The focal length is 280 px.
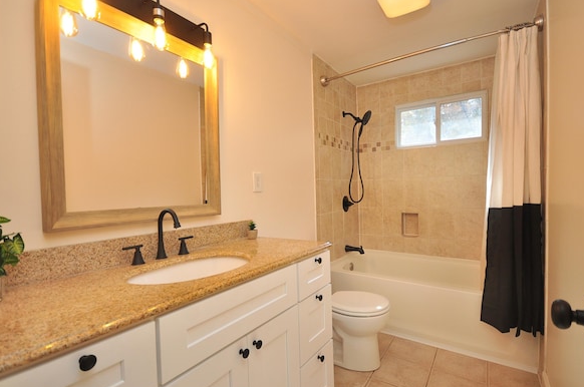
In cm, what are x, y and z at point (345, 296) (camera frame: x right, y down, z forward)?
(40, 75, 202)

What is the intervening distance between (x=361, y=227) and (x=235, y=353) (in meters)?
2.46

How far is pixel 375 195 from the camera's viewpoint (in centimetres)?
308

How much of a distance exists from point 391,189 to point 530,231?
4.46 feet

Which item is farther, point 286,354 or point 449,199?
point 449,199

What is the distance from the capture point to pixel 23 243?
32.8 inches

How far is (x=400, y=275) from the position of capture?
287cm

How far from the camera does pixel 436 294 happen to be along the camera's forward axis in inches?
81.7

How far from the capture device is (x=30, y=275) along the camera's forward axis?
918 millimetres

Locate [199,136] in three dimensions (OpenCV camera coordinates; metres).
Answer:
(-0.49, -0.30, 1.49)

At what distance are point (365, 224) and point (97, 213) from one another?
2.62 m

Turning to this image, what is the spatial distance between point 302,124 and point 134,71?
4.21 ft

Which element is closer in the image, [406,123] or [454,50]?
[454,50]

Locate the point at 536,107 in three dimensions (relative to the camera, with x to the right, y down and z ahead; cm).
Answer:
(152, -53, 168)

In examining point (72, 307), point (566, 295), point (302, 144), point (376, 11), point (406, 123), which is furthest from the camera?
point (406, 123)

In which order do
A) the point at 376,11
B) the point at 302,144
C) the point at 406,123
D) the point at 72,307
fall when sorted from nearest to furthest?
1. the point at 72,307
2. the point at 376,11
3. the point at 302,144
4. the point at 406,123

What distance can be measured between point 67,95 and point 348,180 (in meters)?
2.42

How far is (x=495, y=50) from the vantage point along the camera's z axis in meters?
2.34

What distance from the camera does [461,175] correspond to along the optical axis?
260cm

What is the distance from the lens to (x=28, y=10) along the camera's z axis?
948mm

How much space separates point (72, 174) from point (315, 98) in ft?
6.15

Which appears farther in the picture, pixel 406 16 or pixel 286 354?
pixel 406 16

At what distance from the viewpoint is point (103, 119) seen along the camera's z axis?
3.74 ft
